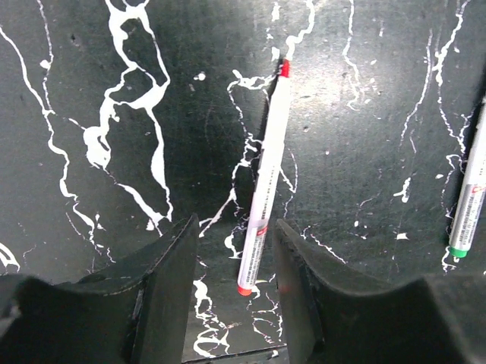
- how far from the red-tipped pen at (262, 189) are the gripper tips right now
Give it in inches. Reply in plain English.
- Right now, the red-tipped pen at (262, 189) is 0.9 in from the gripper tips.
